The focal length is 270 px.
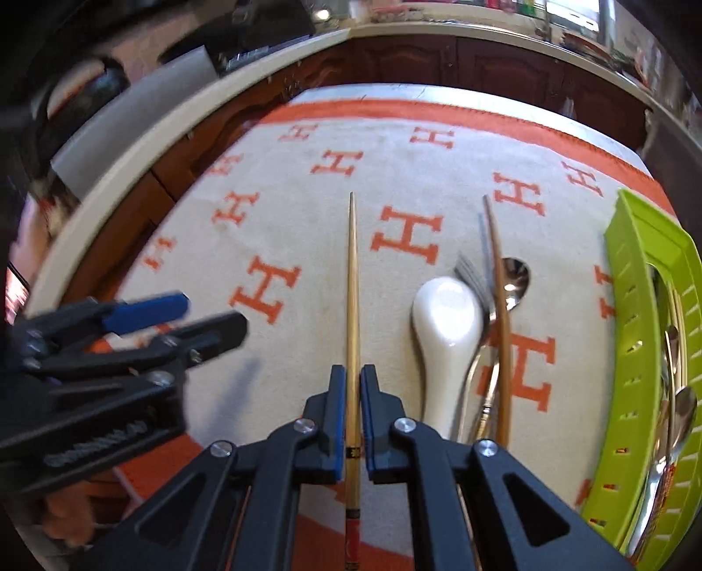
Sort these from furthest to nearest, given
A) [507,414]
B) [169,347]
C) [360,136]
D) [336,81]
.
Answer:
[336,81], [360,136], [507,414], [169,347]

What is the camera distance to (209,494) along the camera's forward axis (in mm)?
46

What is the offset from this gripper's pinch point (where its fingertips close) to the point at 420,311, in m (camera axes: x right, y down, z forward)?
(0.036, -0.032, 0.012)

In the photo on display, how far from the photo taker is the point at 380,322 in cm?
15.5

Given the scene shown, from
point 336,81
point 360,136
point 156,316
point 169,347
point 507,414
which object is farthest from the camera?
point 336,81

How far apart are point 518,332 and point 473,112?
0.997 feet

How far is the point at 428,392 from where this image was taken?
123mm

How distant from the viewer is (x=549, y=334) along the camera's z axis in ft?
0.424

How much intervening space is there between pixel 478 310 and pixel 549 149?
0.252 meters

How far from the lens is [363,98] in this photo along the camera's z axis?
33.2 centimetres

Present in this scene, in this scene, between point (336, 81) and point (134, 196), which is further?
point (336, 81)

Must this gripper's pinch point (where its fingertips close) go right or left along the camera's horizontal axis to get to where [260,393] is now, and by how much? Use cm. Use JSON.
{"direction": "left", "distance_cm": 5.6}

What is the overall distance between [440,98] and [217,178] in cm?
33.9

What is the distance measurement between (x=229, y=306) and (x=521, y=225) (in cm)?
22.7

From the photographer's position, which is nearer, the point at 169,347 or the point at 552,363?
the point at 169,347

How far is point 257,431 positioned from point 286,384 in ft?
0.112

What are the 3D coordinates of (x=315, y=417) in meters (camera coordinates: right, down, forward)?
(-0.012, 0.039, 0.085)

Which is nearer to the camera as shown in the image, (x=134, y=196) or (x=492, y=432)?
(x=492, y=432)

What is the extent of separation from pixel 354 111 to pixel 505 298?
32.2 cm

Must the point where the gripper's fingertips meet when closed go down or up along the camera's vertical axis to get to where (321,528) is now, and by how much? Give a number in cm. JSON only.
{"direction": "down", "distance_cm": 8.3}

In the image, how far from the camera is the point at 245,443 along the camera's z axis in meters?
0.134

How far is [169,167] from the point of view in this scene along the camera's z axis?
31.1cm

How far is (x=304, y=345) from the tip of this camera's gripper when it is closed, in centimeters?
4.2

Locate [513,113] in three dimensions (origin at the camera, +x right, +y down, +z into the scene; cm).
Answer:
(23.3, -27.0, 26.1)

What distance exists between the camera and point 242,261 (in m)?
0.202

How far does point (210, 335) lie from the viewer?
108 mm

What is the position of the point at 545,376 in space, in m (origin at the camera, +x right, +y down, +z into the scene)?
(0.110, 0.042, 0.119)
